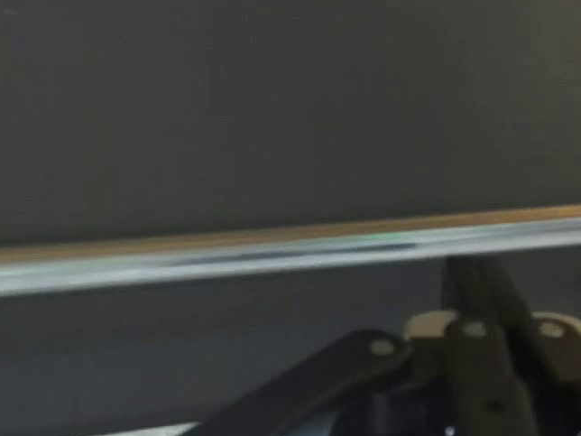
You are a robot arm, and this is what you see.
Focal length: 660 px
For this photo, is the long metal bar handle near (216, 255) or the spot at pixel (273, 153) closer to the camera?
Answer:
The long metal bar handle near (216, 255)
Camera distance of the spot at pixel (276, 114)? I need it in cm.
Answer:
25.4 cm
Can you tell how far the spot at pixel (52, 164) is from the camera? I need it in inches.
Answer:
9.1 in
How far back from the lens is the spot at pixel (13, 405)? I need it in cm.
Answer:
20.0 cm
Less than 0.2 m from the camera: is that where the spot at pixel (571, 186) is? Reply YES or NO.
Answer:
NO
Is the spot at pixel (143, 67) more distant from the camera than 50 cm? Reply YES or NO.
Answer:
NO
